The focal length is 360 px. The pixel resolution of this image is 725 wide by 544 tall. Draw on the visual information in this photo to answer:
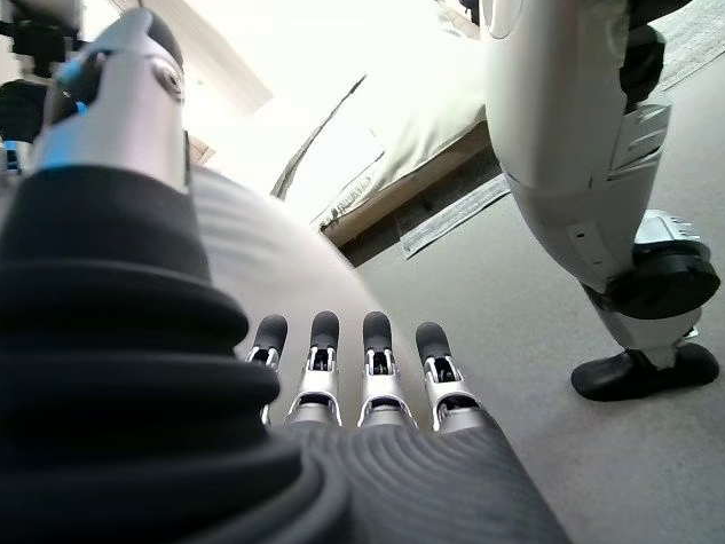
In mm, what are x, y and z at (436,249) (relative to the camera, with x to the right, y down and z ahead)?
(225, -71, 1092)

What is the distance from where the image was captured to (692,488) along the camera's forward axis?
49.6 cm

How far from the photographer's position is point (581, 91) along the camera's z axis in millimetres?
194

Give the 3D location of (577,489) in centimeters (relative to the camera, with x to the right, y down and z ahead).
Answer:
(31.5, 31.9, 57.4)

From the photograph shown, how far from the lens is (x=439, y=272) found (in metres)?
1.031

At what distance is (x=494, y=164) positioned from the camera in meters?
1.086

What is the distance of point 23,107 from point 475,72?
94.3 cm

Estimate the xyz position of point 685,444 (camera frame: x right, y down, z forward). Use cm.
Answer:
(43.0, 23.0, 52.4)

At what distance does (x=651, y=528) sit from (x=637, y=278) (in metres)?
0.379

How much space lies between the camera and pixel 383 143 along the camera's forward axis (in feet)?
3.477

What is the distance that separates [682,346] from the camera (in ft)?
1.817

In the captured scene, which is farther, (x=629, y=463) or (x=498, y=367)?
(x=498, y=367)

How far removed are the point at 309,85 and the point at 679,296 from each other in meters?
1.350

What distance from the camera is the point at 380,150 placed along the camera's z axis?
1.065m

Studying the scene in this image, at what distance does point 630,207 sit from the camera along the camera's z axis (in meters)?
0.275

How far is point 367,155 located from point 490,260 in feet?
1.582

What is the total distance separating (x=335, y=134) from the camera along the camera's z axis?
1.151 m

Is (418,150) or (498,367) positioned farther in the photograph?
(418,150)

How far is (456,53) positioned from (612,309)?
34.03 inches

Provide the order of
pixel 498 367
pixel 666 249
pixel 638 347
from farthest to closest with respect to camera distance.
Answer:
1. pixel 498 367
2. pixel 638 347
3. pixel 666 249

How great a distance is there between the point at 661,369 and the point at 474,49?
2.786 feet

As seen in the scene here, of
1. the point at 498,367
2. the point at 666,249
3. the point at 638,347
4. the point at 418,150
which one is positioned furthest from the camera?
the point at 418,150

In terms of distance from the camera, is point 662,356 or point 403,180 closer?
point 662,356
